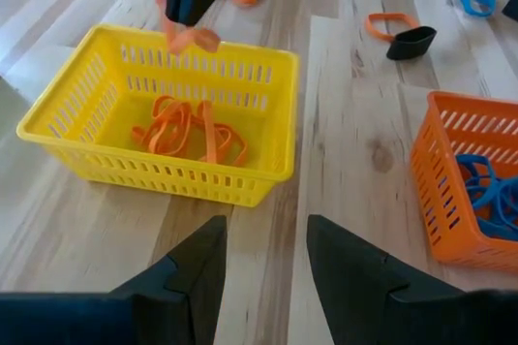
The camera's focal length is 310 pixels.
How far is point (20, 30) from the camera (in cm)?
31.1
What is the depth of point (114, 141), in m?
0.237
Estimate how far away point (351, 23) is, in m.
0.362
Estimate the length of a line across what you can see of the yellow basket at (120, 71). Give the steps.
Real span ≈ 15.1 cm
Edge pixels: (44, 92), (295, 133)
Apparent span = sqrt((295 - 44)^2 + (133 - 92)^2) = 254 px
